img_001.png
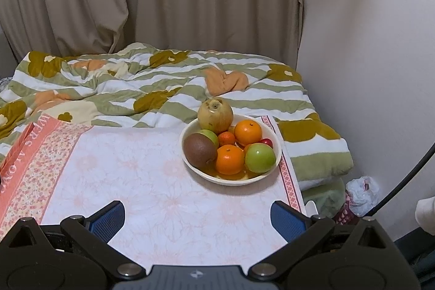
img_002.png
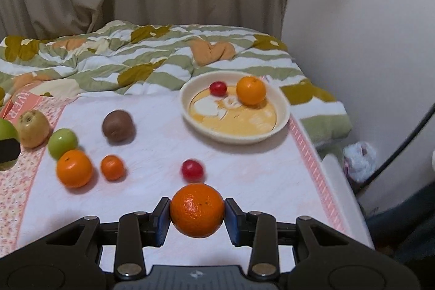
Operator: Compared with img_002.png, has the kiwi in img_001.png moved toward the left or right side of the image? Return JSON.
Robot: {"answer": "right"}
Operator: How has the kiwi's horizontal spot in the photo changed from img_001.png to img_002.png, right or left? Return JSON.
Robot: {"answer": "left"}
